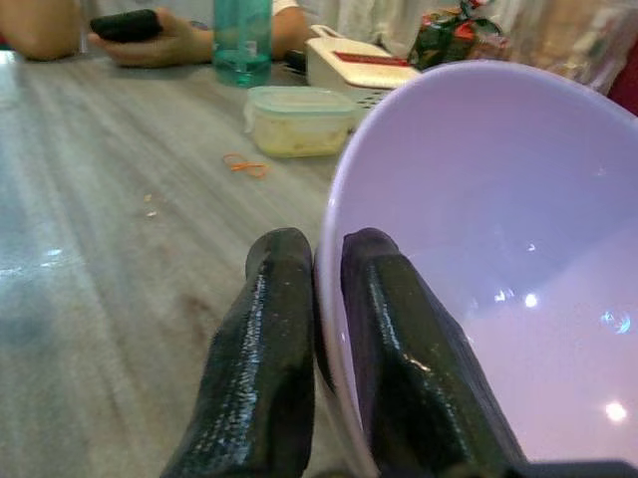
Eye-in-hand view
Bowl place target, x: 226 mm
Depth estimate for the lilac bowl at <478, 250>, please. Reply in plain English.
As far as I can tell, the lilac bowl at <478, 250> is 143 millimeters from the camera.
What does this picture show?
A gripper with dark fingers holds the rim of a light purple bowl at a table, with a lidded plastic container, an orange band and a person's arm in the background.
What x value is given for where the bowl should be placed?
226 mm
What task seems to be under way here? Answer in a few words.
Picking up or moving a bowl
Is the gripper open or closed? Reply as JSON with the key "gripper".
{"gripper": "closed"}
